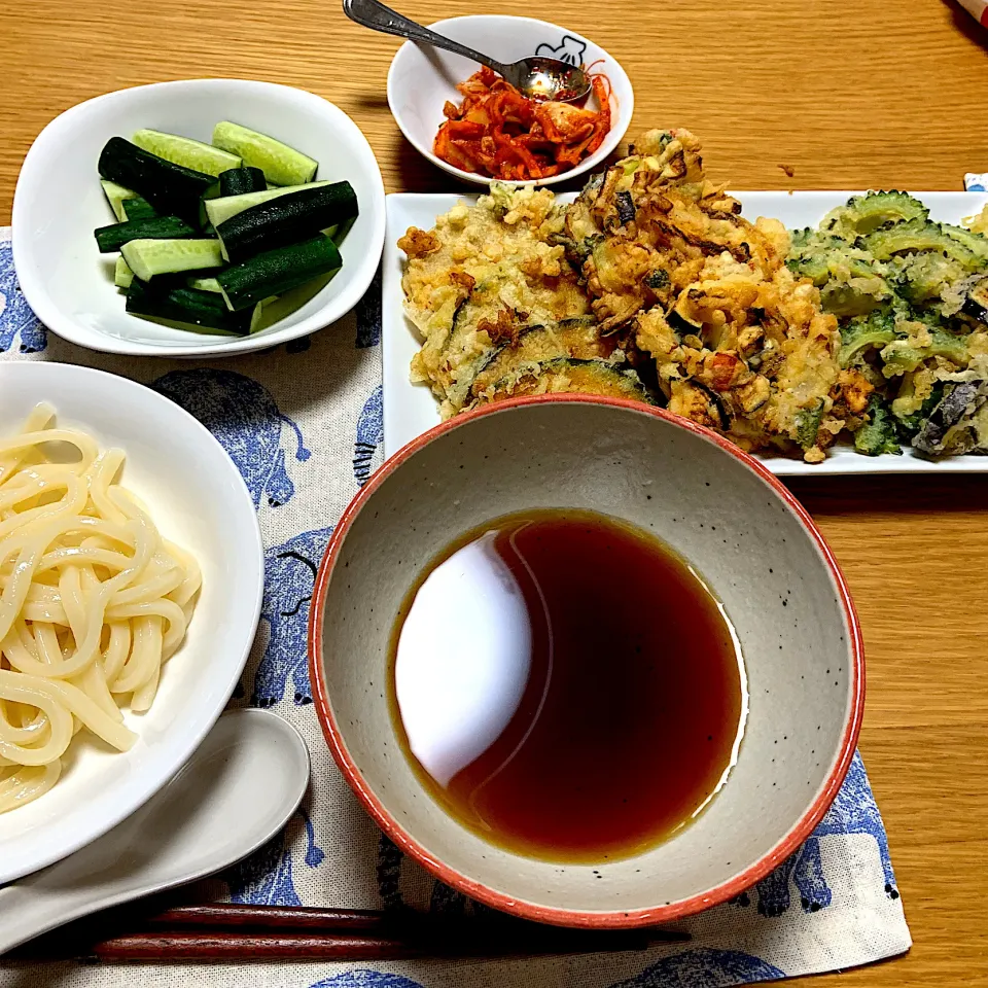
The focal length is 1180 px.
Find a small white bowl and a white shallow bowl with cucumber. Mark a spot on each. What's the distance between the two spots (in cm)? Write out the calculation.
Small white bowl: pixel (83, 209), depth: about 43.9 cm
White shallow bowl with cucumber: pixel (196, 215), depth: about 44.2 cm
Difference in the image plane: about 4.1 cm
Depth difference = 44.2 - 43.9 = 0.3 cm
Distance = sqrt(difference in the image plane^2 + depth difference^2) = sqrt(4.1^2 + 0.3^2) = 4.1 cm
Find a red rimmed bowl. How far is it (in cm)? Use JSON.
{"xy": [687, 519], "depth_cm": 36.7}
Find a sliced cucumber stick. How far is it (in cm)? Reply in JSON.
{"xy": [286, 220], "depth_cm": 42.2}
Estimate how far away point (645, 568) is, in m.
0.377
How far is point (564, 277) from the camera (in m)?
0.435
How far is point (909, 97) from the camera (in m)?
0.517
